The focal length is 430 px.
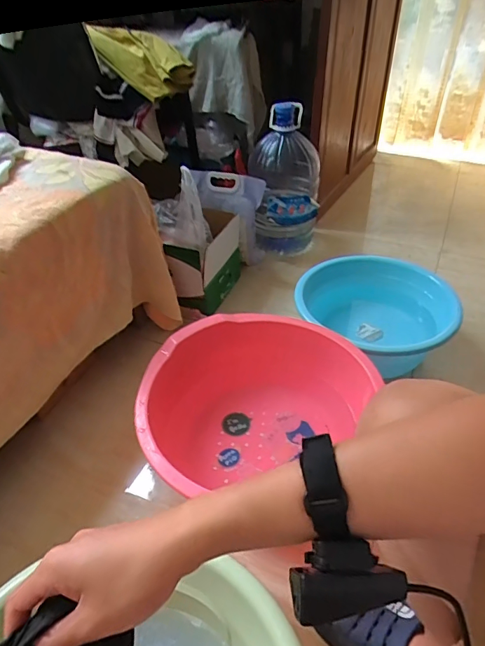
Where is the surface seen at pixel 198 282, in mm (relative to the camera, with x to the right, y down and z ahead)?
(-125, -115, 1238)

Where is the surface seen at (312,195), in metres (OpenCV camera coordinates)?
(0.261, -0.474, 1.610)

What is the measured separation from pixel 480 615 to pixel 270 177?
1.457m

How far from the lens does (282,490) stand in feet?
0.951

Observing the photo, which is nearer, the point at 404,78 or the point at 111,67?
the point at 111,67

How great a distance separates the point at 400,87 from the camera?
217.6cm

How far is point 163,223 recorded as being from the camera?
1.231 m

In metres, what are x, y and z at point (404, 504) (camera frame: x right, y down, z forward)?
(0.105, 0.117, 0.280)

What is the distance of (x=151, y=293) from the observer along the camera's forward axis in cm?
122.4

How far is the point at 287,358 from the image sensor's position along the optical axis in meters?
1.027

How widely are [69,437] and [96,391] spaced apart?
0.141 m

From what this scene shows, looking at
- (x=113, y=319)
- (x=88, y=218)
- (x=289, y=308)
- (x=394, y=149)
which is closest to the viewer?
(x=88, y=218)

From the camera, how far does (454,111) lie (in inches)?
91.03

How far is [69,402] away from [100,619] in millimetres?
889

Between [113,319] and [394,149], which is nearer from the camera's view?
[113,319]

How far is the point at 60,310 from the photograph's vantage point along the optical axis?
93.5 cm

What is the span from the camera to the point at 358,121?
6.576 ft

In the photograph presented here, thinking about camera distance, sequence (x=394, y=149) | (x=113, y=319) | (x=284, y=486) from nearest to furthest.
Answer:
(x=284, y=486)
(x=113, y=319)
(x=394, y=149)

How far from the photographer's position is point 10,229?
819 mm

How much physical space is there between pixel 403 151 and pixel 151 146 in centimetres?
173.6

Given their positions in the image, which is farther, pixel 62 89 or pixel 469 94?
pixel 469 94

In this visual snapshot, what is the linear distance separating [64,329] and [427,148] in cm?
229.2

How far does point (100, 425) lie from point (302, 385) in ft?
1.634
